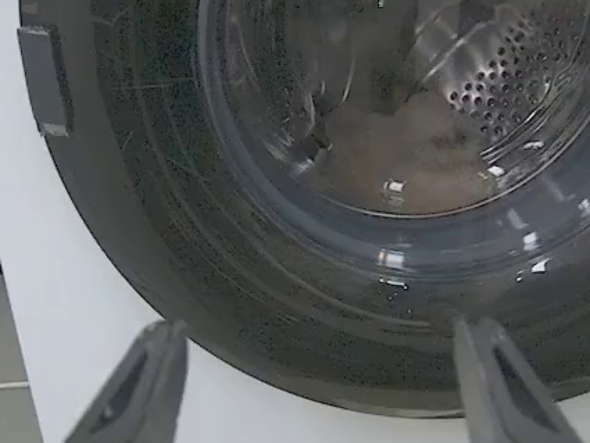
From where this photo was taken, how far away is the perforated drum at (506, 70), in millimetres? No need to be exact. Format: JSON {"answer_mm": 464}
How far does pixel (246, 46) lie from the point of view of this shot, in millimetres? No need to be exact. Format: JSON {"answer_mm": 462}
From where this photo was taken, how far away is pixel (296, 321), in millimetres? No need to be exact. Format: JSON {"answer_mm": 477}
